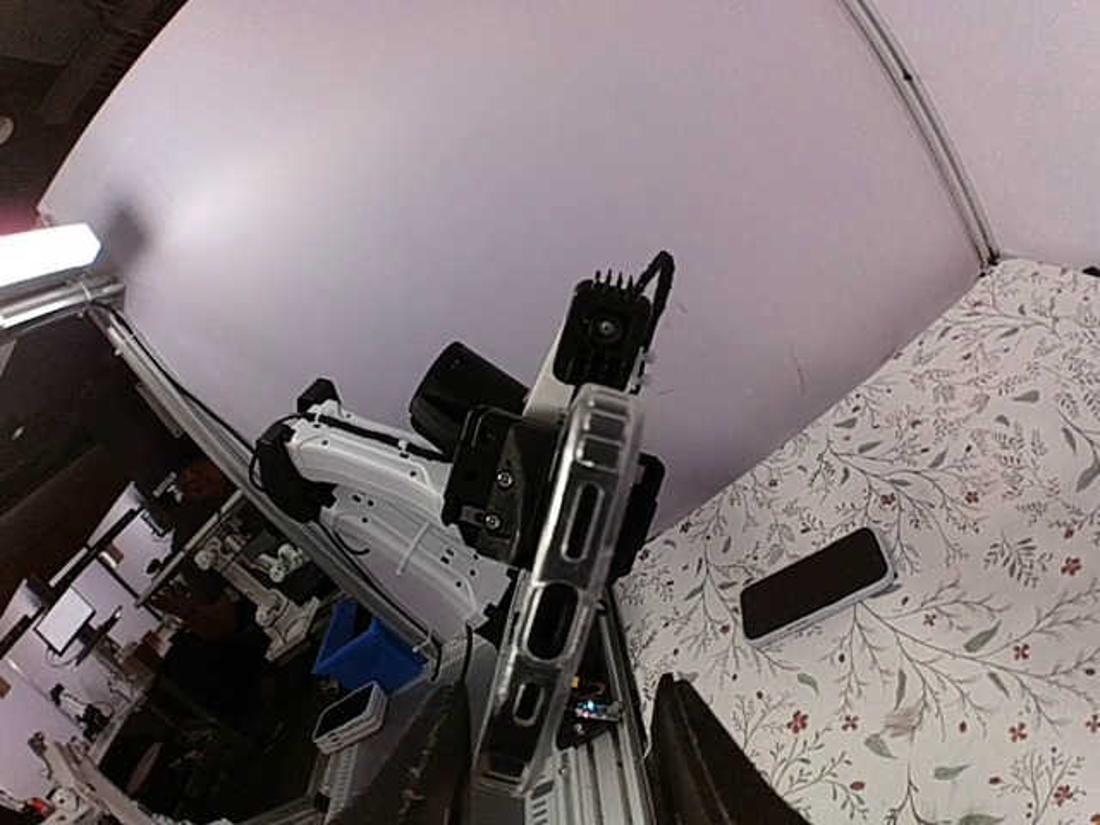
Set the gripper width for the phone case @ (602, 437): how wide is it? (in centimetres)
Looks like 1.1 centimetres.
